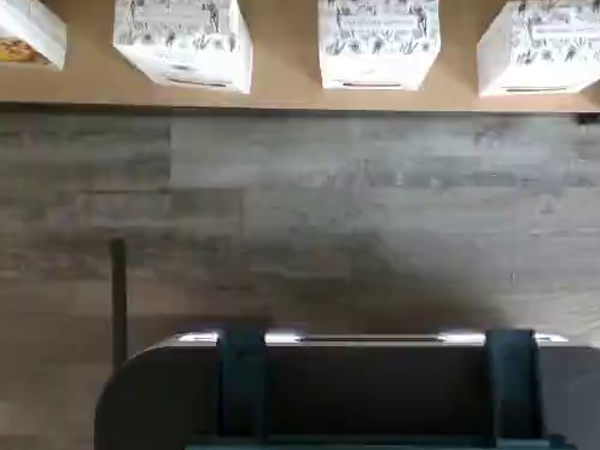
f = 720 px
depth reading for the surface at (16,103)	95.9 centimeters
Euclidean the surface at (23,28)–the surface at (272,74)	29.2 centimeters
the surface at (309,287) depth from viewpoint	98.8 centimeters
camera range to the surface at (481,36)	91.4 centimeters
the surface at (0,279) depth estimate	101.0 centimeters
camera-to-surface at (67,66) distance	93.8 centimeters
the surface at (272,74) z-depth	93.1 centimeters
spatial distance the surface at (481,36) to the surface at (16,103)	60.0 centimeters
